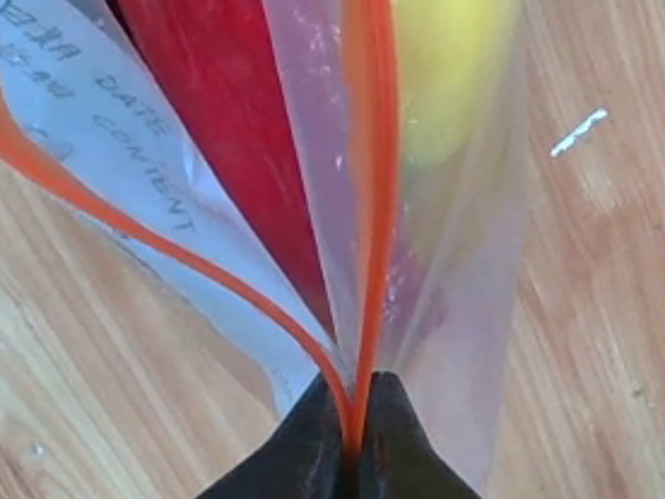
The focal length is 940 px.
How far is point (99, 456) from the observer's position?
315mm

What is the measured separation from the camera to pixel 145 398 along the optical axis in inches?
12.42

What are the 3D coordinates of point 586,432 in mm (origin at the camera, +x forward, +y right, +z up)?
(361, 100, -72)

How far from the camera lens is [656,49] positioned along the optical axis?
0.338 meters

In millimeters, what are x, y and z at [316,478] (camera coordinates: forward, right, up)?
(98, -2, -24)

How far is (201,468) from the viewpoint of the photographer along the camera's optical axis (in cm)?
32.4

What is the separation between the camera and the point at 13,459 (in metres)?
0.308

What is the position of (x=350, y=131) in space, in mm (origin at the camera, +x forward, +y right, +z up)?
(126, 3, 16)

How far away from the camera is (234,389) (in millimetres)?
323

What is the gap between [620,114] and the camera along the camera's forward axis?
339 mm

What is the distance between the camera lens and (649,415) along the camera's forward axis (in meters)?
0.367

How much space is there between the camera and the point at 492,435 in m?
0.347

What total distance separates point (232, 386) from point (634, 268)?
6.22 inches
